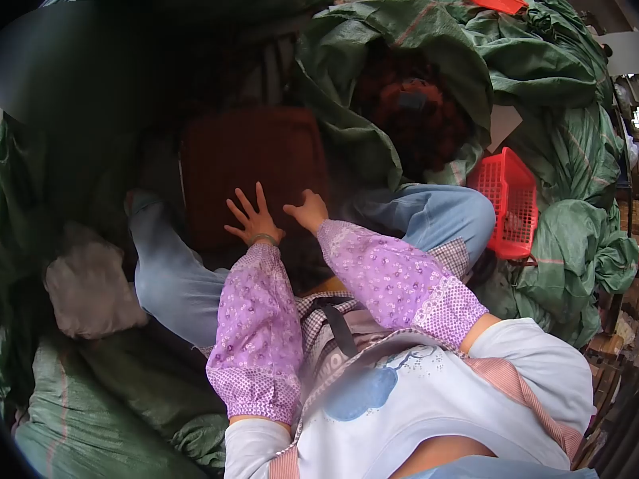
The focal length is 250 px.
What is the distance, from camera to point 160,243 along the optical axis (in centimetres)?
38.1

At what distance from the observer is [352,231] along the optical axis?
1.213 ft

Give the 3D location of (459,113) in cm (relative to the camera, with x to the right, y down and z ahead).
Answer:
(47.5, -43.9, 66.7)

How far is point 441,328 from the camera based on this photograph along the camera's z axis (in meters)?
0.230

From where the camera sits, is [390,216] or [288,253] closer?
[390,216]

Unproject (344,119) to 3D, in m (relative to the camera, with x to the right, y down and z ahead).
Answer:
(0.065, -0.326, 0.608)

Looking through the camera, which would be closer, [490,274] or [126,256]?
[126,256]

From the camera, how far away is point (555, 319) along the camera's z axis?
815 mm

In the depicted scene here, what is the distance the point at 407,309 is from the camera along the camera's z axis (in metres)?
0.278

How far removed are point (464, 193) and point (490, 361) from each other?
39.4 centimetres

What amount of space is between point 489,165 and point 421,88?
36.5 cm

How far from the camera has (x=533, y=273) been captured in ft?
2.632

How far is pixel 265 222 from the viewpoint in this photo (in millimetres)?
478

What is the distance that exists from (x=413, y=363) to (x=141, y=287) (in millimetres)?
362

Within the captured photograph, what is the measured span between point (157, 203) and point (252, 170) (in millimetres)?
274

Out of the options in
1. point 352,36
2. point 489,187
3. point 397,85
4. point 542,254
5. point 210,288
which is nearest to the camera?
point 210,288

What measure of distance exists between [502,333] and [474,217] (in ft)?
1.004

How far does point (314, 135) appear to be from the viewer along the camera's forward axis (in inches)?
21.34

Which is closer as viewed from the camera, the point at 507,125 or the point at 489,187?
the point at 489,187

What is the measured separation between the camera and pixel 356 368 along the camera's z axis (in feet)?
0.779

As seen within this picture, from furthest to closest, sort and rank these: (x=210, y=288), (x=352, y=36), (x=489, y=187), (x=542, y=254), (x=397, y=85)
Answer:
(x=542, y=254) → (x=489, y=187) → (x=397, y=85) → (x=352, y=36) → (x=210, y=288)

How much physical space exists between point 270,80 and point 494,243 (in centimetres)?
87.0

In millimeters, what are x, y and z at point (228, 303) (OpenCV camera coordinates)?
(-131, 91, 329)
